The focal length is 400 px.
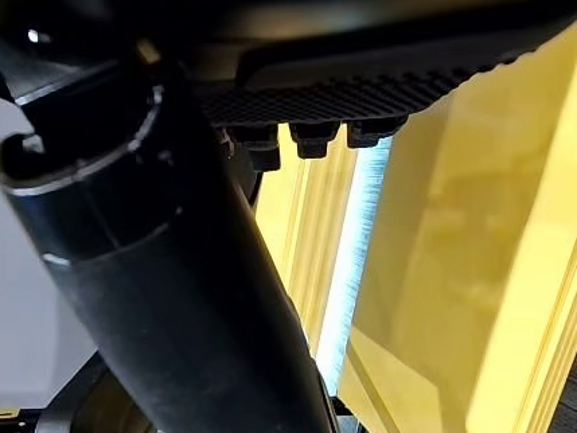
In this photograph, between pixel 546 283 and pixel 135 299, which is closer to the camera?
pixel 135 299

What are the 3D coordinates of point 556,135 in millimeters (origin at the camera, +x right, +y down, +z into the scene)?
(355, -106, 575)

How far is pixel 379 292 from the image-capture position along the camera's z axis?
856 millimetres

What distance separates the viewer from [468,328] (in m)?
0.640

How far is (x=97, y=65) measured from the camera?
52 mm

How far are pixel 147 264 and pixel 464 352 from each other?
0.685 m

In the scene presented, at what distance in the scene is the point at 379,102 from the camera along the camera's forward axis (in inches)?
2.92

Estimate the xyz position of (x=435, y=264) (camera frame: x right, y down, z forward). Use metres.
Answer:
(0.260, 0.086, 0.732)

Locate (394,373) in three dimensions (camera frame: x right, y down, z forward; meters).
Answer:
(0.209, 0.308, 0.776)

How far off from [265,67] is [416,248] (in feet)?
2.515

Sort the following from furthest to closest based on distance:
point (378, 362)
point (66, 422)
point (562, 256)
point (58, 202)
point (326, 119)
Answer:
point (378, 362)
point (562, 256)
point (66, 422)
point (326, 119)
point (58, 202)

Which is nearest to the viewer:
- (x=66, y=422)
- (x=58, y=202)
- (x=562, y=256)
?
(x=58, y=202)

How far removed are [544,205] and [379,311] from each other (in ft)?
1.250

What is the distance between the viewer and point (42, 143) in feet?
0.188

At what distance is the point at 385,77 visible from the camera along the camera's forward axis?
0.215ft

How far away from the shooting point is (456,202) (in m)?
0.713

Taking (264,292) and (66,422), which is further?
(66,422)

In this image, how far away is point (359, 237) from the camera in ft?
3.142

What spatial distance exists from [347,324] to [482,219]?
1.369 feet

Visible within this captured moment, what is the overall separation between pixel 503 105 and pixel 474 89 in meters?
0.078

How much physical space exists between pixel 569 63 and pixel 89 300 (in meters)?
0.687

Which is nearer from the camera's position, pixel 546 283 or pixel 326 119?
pixel 326 119

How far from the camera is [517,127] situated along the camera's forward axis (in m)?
0.634
